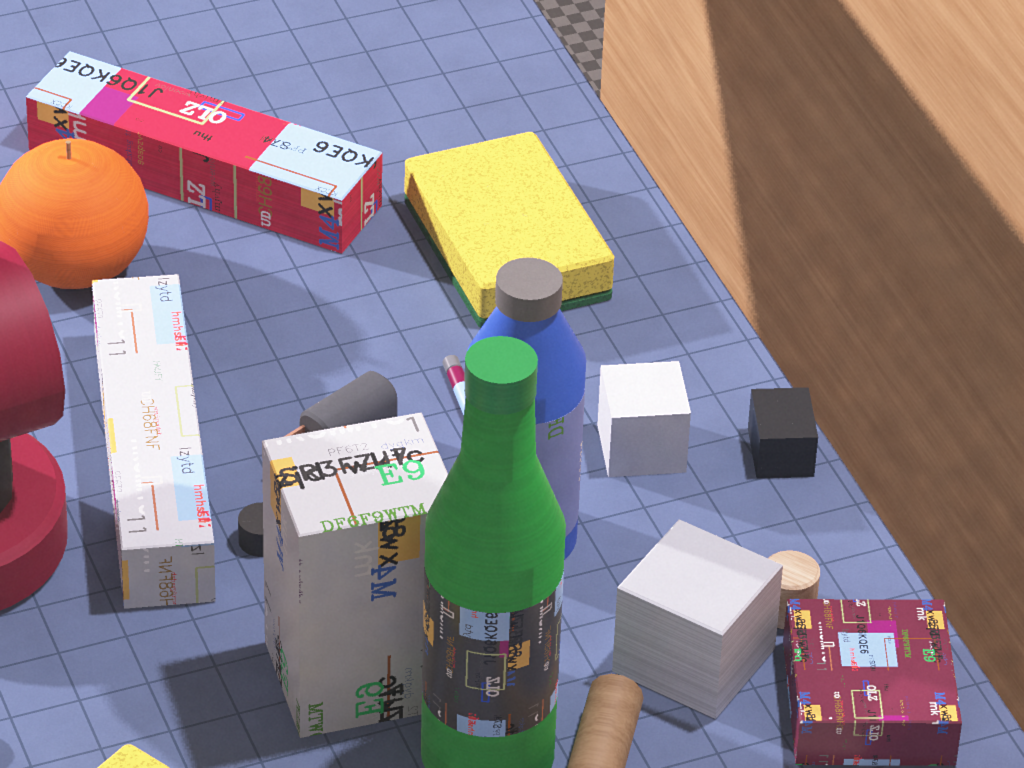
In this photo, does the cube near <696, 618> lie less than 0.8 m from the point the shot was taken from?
no
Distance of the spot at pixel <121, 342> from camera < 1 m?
no
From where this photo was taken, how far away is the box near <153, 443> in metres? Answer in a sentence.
I'd estimate 1.97 m.
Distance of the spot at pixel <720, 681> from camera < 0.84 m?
no
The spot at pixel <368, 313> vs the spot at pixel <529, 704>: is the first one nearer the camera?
no
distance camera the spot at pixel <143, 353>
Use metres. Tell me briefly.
Looks like 2.02 m.
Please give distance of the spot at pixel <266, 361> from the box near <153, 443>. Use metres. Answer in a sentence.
That's roughly 0.12 m.
